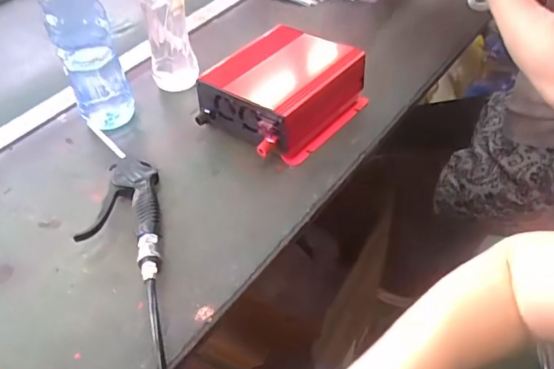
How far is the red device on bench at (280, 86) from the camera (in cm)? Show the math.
Edges: (197, 98), (367, 99)
True size ≈ 22.8 cm
Size in pixels = √((367 - 197)² + (99 - 98)²) = 170 px
Focal length ≈ 480 px
Depth = focal length · true size / size in pixels = 480 · 22.8 / 170 = 64.4 cm
